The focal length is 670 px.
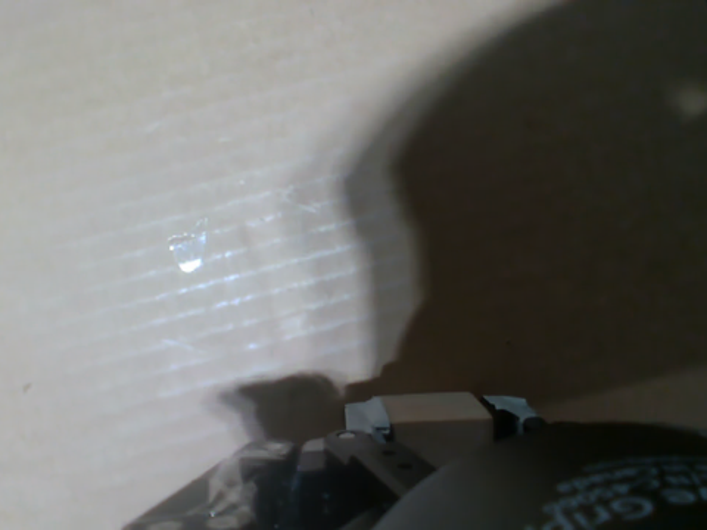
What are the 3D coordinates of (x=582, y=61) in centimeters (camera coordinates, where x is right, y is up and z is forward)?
(7.5, 6.7, 22.6)

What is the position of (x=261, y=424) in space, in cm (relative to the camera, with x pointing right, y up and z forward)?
(-3.1, -5.4, 22.2)

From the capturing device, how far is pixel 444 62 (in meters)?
0.223

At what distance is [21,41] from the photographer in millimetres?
213

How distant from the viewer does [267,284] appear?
0.724 feet

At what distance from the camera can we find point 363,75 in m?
0.221

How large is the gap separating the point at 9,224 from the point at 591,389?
201 millimetres

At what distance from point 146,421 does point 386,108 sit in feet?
0.430

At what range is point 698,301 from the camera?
0.230 meters

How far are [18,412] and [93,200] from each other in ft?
0.244

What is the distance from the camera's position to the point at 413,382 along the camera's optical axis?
8.84 inches

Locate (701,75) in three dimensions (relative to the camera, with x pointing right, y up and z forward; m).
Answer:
(0.115, 0.063, 0.229)

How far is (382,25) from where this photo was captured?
221 mm

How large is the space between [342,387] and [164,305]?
0.065m

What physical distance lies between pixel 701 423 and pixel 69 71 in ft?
0.787

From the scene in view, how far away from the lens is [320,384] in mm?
223

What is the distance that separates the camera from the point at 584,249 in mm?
228

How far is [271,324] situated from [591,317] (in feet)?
0.351
